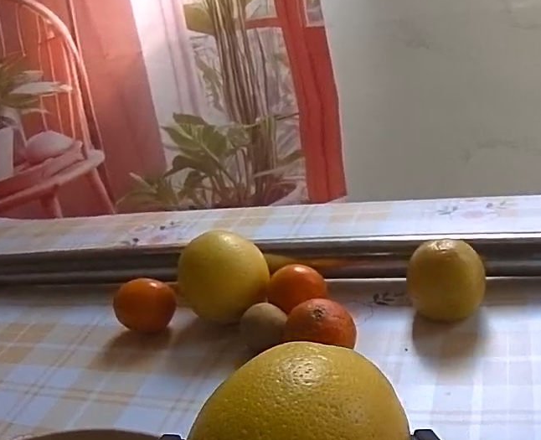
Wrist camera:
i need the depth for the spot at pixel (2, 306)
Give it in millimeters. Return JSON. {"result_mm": 503}
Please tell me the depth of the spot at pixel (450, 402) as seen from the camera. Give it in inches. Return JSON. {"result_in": 11.7}
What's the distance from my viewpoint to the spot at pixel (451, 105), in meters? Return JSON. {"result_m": 1.472}
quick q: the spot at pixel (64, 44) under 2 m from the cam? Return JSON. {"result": true}
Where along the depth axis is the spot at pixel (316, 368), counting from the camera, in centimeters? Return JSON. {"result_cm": 11.8}
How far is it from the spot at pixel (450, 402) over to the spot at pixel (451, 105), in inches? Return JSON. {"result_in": 50.5}
